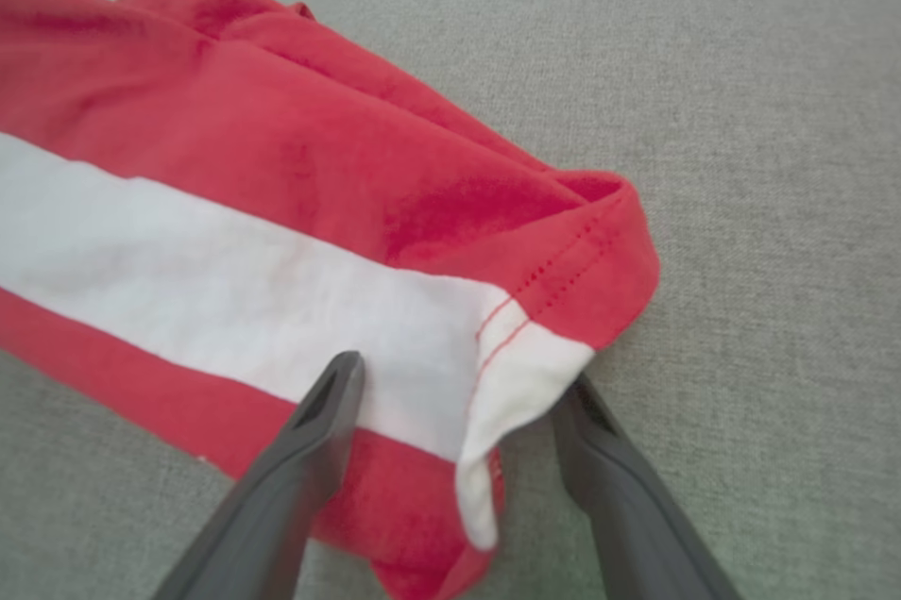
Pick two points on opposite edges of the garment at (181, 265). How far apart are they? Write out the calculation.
Real size ~ 10.4 cm
Opposite edges: (100, 400), (325, 27)
Size in the image = sqrt((325 - 100)**2 + (400 - 27)**2) = 436 px
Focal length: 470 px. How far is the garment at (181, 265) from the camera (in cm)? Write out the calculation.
Distance from the camera = focal length * real size / size in the image = 470 * 10.4 / 436 = 11.2 cm
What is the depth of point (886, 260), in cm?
10.8
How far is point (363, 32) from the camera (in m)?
0.212
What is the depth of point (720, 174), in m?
0.128
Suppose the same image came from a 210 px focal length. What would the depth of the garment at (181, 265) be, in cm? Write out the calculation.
Distance from the camera = focal length * real size / size in the image = 210 * 10.4 / 436 = 5.0 cm
